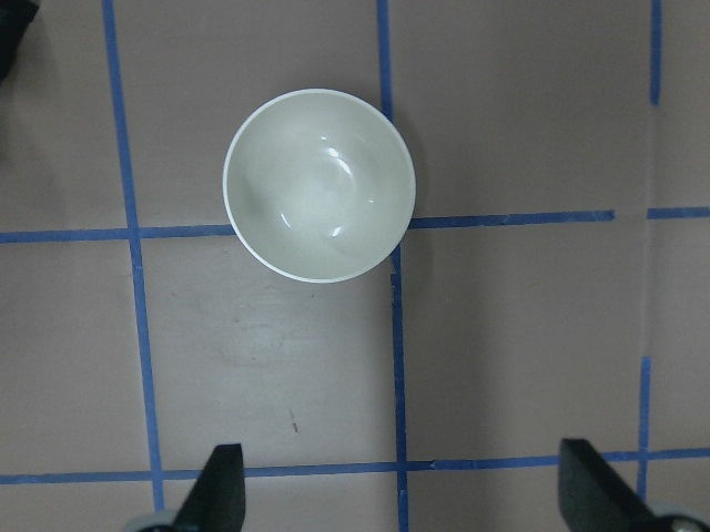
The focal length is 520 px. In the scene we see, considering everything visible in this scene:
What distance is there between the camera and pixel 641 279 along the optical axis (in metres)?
0.499

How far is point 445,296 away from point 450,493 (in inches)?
8.25

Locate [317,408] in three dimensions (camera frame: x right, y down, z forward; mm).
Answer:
(-46, 143, 517)

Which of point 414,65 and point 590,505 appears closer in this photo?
point 590,505

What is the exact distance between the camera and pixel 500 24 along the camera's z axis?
45.6 centimetres

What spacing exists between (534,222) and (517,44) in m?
0.160

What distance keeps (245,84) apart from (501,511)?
49.3 centimetres

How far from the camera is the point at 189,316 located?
1.639ft

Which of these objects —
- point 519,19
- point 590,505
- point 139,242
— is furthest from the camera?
point 139,242

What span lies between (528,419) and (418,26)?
0.391 meters

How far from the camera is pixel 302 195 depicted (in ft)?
1.577

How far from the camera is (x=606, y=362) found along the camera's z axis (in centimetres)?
51.4

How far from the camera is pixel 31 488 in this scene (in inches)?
20.79

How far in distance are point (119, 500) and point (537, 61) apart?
23.30 inches

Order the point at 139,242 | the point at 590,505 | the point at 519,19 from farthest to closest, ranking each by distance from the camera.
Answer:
the point at 139,242, the point at 519,19, the point at 590,505

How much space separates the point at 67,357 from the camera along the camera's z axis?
50.5 centimetres

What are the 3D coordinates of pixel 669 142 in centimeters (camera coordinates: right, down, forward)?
(28.0, -11.3, 47.5)

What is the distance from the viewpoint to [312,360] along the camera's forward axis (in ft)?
1.671

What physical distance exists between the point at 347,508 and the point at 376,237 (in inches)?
11.36

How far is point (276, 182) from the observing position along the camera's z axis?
477 mm

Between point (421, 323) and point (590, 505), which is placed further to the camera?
point (421, 323)

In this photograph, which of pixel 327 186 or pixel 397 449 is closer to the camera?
pixel 327 186

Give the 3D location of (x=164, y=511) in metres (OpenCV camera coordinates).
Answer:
(-0.205, 0.254, 0.532)
